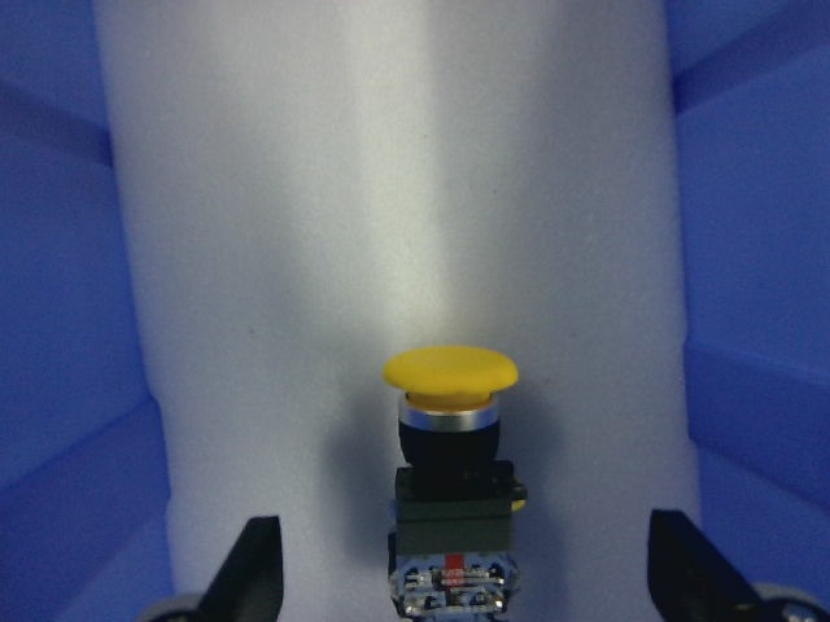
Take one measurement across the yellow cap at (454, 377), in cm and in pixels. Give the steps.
Actual size ≈ 4.0 cm
Opposite edges: (384, 377), (518, 377)
Size in pixels = 518 - 384 = 134 px
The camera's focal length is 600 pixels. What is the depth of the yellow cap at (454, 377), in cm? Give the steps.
Depth = focal length · actual size / size in pixels = 600 · 4.0 / 134 = 17.9 cm
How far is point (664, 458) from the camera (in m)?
0.200
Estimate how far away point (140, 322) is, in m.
0.186
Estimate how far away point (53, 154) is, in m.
0.147
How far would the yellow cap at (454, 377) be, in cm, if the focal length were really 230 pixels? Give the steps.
Depth = focal length · actual size / size in pixels = 230 · 4.0 / 134 = 6.9 cm
